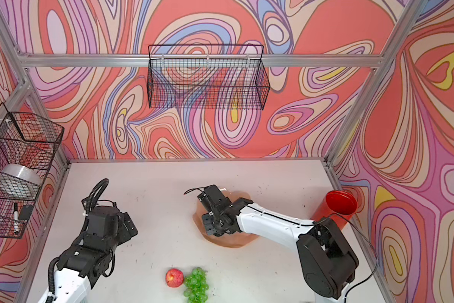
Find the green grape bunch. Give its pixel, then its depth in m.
(195, 283), 0.824 m
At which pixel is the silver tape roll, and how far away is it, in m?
(16, 181), 0.712 m
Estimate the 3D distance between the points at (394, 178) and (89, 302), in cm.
104.3
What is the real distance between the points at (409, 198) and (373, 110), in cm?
36.3
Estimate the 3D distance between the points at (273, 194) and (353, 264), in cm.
60.1
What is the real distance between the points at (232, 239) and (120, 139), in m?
0.63
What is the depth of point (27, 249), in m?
0.98
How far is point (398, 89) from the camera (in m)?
0.88
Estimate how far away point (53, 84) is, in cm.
99.0
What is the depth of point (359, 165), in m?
1.08
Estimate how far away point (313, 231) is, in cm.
54.6
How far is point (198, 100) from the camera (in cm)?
107.7
